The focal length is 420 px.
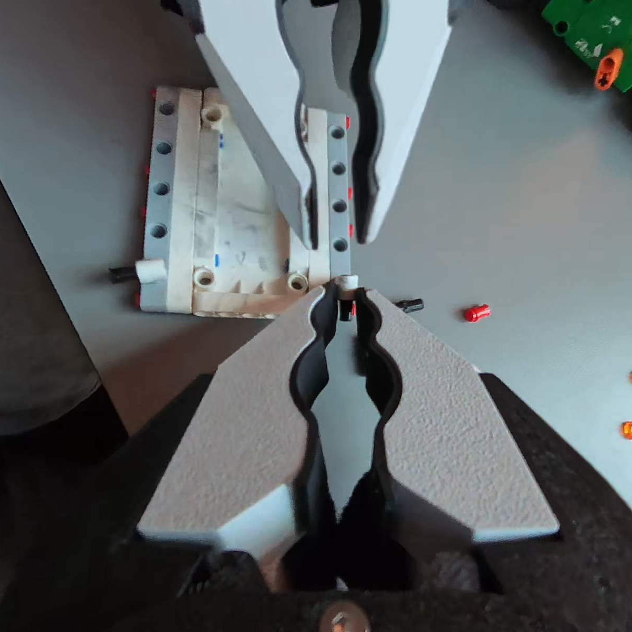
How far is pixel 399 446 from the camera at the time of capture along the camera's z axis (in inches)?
2.96

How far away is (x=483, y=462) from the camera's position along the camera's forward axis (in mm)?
71

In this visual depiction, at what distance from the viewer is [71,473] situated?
30.2cm

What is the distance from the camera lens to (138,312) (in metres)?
0.152

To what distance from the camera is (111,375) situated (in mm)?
145

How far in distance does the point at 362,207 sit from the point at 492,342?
81 mm

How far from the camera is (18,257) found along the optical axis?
28.3 cm

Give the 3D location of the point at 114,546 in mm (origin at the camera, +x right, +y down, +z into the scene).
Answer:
(-29, 34, 63)

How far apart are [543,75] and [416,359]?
7.80 inches

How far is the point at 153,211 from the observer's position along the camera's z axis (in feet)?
0.517

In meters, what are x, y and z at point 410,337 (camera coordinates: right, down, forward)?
(0.025, 0.006, 0.105)

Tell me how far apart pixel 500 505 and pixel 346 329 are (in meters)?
0.104

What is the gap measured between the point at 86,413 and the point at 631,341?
0.385 meters

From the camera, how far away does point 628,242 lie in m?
0.196

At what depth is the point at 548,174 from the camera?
0.649 ft

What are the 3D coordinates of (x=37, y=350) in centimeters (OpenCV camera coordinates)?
(-18.3, 2.6, 29.9)
